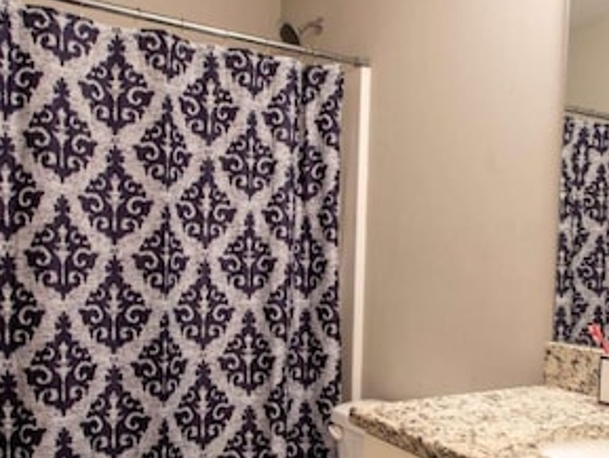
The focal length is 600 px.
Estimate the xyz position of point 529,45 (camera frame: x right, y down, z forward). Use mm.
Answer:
(550, -437, 1459)

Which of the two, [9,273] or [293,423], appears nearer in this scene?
[9,273]

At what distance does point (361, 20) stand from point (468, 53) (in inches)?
23.4

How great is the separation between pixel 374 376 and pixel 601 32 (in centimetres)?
122

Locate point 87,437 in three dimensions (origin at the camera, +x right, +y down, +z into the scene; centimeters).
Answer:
(-60, 59, 171)

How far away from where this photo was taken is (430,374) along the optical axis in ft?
5.61

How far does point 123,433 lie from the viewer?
5.74ft

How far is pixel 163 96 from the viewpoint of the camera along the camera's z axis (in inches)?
72.8

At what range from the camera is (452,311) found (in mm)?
1641

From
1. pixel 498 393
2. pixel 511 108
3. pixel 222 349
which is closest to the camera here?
pixel 498 393

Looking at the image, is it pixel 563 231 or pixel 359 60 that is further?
pixel 359 60

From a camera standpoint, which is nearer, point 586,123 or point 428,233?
point 586,123

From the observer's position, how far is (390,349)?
1.90m

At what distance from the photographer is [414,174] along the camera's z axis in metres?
1.82

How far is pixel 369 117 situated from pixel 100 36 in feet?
2.74

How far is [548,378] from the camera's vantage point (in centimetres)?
135

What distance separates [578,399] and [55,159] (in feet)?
4.77

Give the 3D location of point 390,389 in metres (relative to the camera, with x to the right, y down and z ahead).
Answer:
(0.29, 0.52, 1.89)

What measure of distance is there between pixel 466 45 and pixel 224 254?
3.04ft

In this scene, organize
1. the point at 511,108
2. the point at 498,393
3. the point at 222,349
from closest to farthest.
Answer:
the point at 498,393 → the point at 511,108 → the point at 222,349

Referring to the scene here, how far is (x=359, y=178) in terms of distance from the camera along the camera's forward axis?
2.06 m

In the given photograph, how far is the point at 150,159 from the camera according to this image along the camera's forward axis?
1825mm

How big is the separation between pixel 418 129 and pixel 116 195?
0.89 metres
